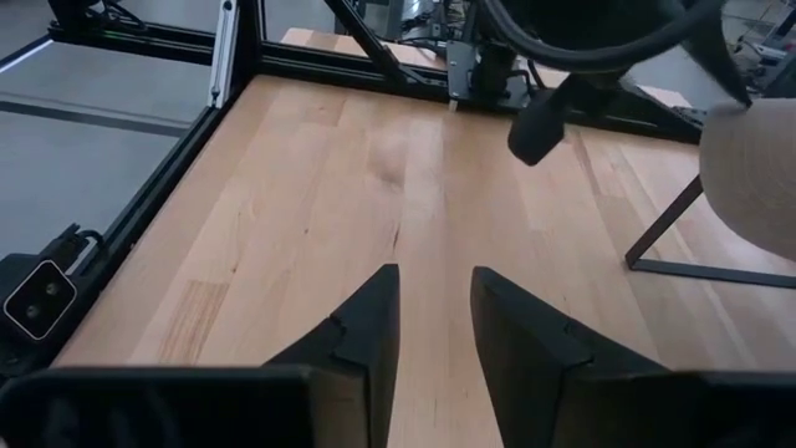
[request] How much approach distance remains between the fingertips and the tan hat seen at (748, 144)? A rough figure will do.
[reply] I'd say 7 in.
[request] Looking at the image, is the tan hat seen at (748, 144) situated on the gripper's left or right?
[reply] It's right for the tan hat seen at (748, 144).
